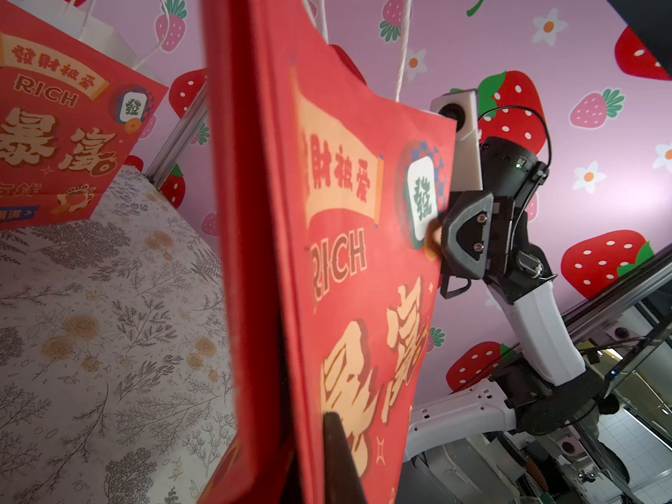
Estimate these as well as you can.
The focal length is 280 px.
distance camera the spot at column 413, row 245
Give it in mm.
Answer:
169 millimetres
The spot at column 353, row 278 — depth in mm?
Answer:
106 millimetres
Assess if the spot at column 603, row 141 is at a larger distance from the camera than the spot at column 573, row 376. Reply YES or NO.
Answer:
YES
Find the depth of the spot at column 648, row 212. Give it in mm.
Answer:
594 millimetres
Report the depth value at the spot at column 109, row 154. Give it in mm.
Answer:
430 millimetres
